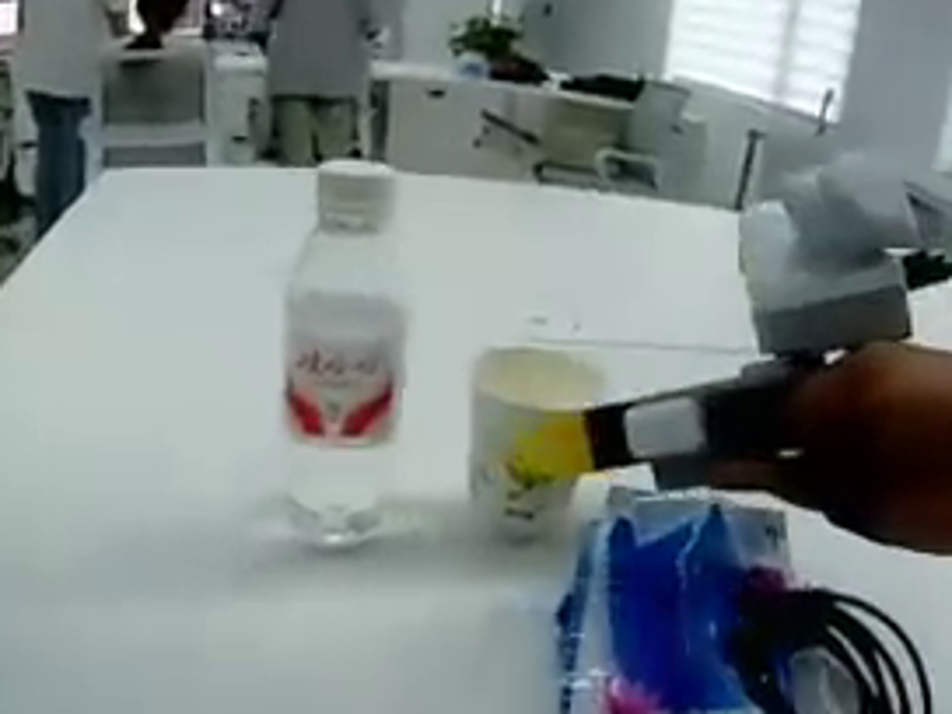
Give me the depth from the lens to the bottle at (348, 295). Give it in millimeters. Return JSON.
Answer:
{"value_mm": 296}
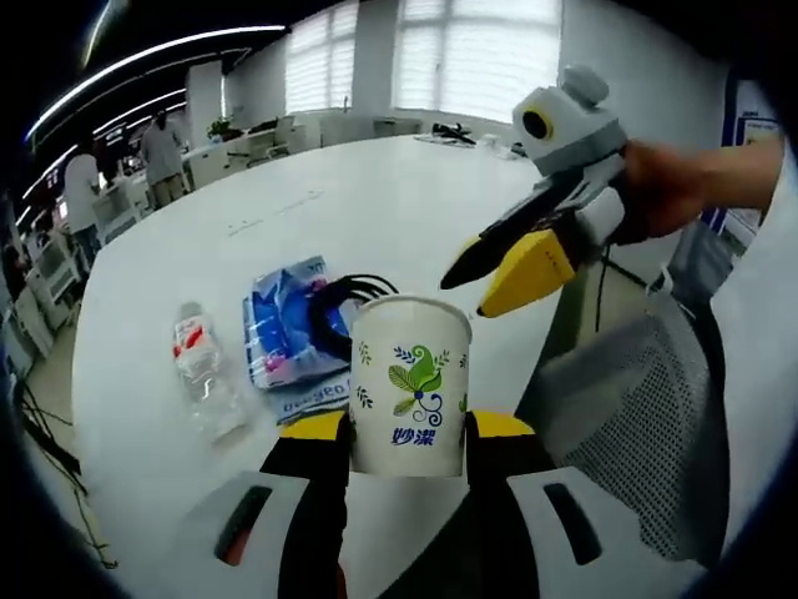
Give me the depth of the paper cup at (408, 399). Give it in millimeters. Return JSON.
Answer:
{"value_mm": 103}
